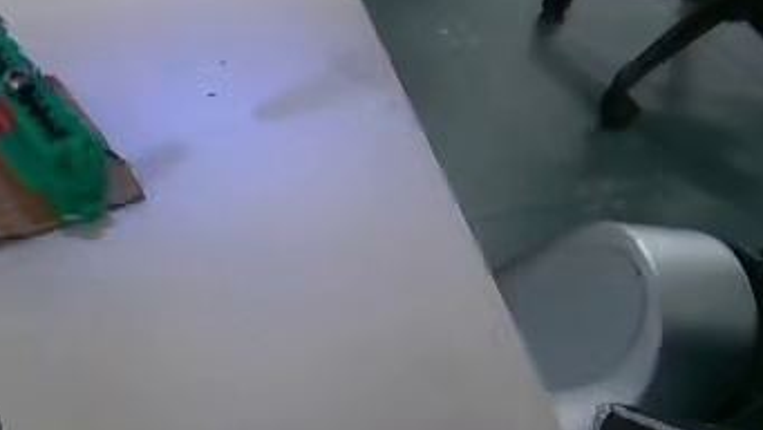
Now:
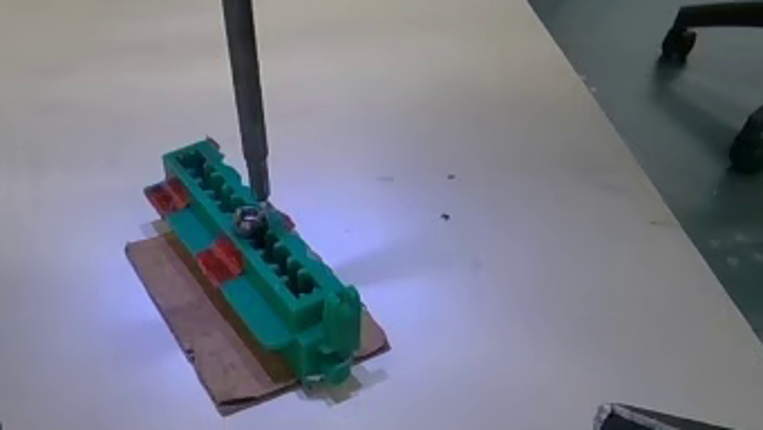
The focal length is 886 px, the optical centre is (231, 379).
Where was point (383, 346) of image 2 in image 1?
[139, 195]
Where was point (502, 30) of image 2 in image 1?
out of view
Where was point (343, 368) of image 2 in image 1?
[95, 209]
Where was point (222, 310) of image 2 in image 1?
[2, 165]
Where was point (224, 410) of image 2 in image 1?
out of view
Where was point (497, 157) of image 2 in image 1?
[267, 50]
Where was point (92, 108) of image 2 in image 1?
out of view
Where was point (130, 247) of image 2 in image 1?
out of view
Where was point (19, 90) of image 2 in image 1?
out of view
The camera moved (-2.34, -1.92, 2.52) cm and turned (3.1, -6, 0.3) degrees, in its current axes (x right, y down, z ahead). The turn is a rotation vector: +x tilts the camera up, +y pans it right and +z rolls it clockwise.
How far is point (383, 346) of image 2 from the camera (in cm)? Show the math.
Match in image 1: (139, 195)
Lens distortion: small
Without the rotation = (139, 195) rotated by (-3.1, 6, -0.3) degrees = (232, 246)
Shift in x = 232 - 383 = -151 px
Pixels from centre = 232 - 231 = 1 px
Depth = (focal length * move right - pixels from centre * move ahead) / shift = (886 * (-2.34) - 1 * 2.52) / (-151) = (-2073.24 - 2.52) / (-151) = -2075.76 / (-151) = 13.7 cm
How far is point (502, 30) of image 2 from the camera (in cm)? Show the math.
Match in image 1: out of view, so can't triangulate
Depth by eye ≈ 20.4 cm
